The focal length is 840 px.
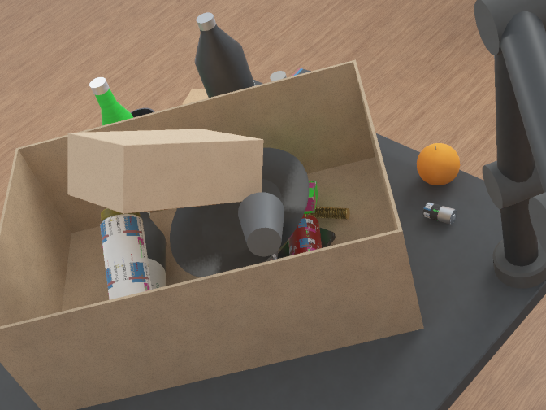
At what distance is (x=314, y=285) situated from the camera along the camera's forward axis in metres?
1.156

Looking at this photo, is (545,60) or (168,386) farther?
(168,386)

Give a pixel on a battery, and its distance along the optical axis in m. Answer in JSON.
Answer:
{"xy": [439, 213], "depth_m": 1.367}

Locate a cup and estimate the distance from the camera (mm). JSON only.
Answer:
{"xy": [262, 223], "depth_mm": 1199}

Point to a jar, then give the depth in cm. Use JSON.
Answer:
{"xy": [124, 253], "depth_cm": 126.7}

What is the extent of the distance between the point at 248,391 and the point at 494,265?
1.374 ft

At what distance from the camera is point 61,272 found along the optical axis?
1.505 m

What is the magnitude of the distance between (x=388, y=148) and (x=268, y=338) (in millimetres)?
486

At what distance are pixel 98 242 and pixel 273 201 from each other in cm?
45.7

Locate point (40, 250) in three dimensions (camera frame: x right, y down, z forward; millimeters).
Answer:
(-395, 77, 1438)

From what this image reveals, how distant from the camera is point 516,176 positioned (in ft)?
3.611

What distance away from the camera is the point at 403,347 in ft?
4.045

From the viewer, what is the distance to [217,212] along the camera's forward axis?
4.514ft

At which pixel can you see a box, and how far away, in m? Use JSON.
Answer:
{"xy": [162, 168], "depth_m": 1.166}

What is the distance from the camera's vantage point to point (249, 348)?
124.3cm

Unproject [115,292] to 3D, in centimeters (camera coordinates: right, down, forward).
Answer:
(-23.4, 13.0, 125.5)

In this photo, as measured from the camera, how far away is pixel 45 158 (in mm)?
1469

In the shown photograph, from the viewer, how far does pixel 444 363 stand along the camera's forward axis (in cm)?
119.6

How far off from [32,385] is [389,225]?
2.026ft
